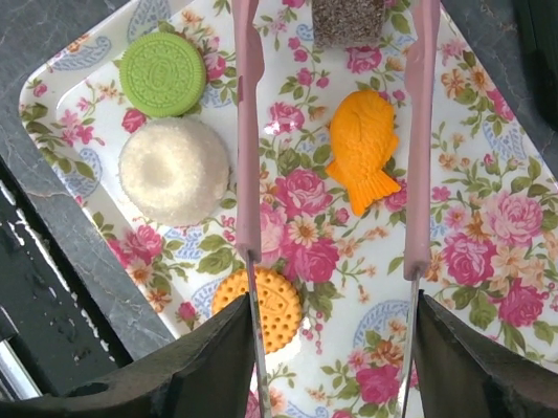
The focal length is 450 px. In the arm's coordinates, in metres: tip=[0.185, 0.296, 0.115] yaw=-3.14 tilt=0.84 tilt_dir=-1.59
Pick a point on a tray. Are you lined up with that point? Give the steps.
Tray: at (521, 277)
Spot straight below the gripper: (332, 274)
Gap right in the picture ≈ 0.107 m
Gap up in the picture ≈ -0.001 m
Picture right, in the arm's axes = (cos(yaw), sin(yaw)) = (cos(-3.14), sin(-3.14)) = (-1.000, -0.002)
Picture up, in the arm's axes = (-sin(yaw), cos(yaw)) = (0.002, -1.000)
Move = gap right × picture right + gap up × picture up = 0.107 × (-1.000, -0.002) + (-0.001) × (0.002, -1.000) = (-0.107, 0.001) m
New position = tip + move = (0.185, 0.296) + (-0.107, 0.001) = (0.078, 0.297) m
Distance to move = √((-0.107)² + 0.001²) = 0.107 m
Lined up (within 0.02 m)? 0.107 ≥ 0.02, so no
